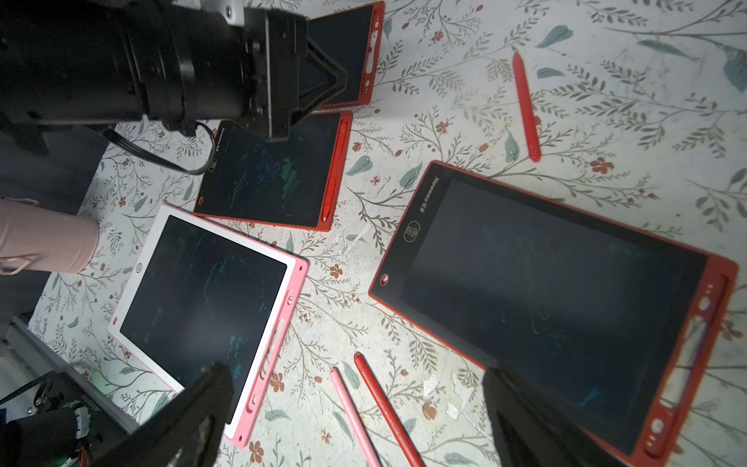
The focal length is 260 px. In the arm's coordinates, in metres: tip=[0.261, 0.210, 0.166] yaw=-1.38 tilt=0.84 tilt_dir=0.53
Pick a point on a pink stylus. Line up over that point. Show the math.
Pink stylus: pixel (351, 416)
Spot straight below the gripper: (422, 346)
Gap right in the image ≈ -0.066 m
Gap up in the image ≈ -0.058 m
Image right, in the arm's axes = (cos(yaw), sin(yaw)) = (cos(-1.38), sin(-1.38)) = (0.190, -0.982)
Image up, in the arm's axes = (-sin(yaw), cos(yaw)) = (0.982, 0.190)
Move = gap right × image right + gap up × image up = -0.066 × (0.190, -0.982) + (-0.058) × (0.982, 0.190) = (-0.069, 0.054) m
Goal = tip + move = (0.261, 0.210) + (-0.069, 0.054) = (0.192, 0.264) m
Distance to move = √((-0.069)² + 0.054²) = 0.088 m
Already lined up (within 0.02 m)? 0.088 ≥ 0.02, so no
